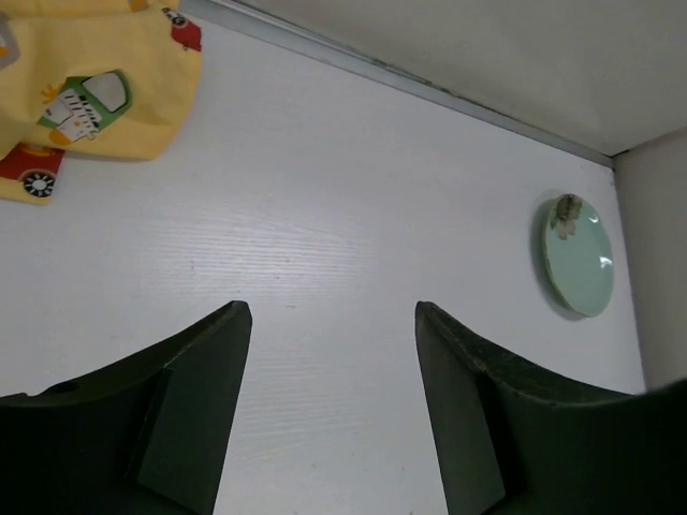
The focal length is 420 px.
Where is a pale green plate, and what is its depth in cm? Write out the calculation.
Pixel: (578, 256)
Edge pixels: (566, 195), (590, 315)
Size in the image = sqrt((590 - 566)**2 + (315 - 195)**2) = 122 px
True size ~ 19.7 cm
Depth = focal length * true size / size in the image = 420 * 19.7 / 122 = 67.8 cm
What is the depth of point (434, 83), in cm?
56.9
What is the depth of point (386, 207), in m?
0.481
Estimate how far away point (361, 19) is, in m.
0.457
